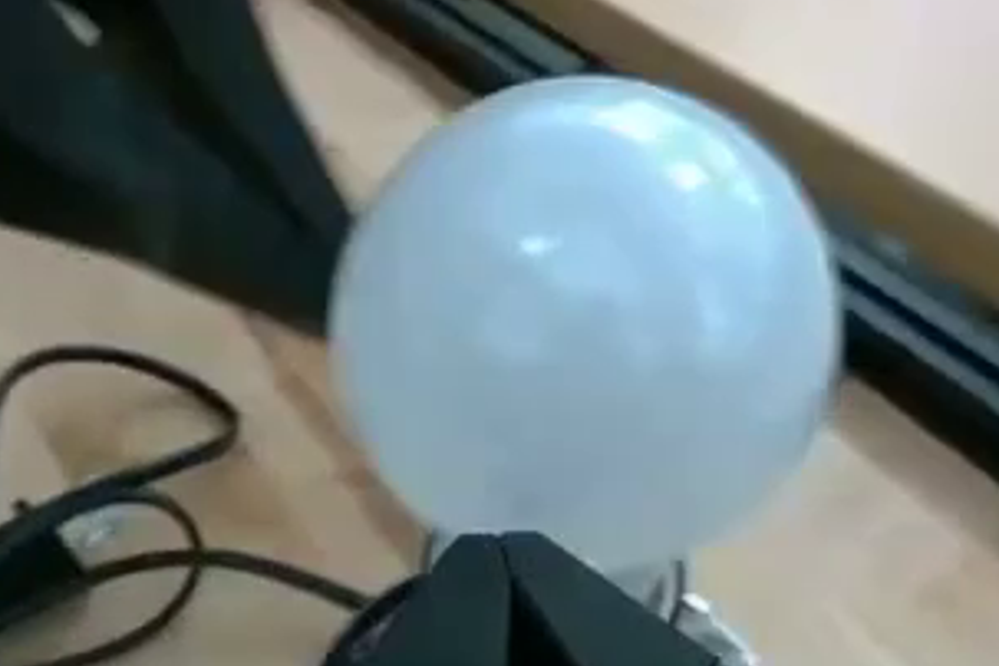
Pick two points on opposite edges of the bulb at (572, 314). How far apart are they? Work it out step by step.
Actual span ≈ 6.0 cm
Edge pixels: (345, 261), (833, 375)
Span in the image = √((833 - 345)² + (375 - 261)²) = 501 px
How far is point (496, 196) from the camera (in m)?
0.121
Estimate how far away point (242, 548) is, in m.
0.270
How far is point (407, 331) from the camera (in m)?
0.123
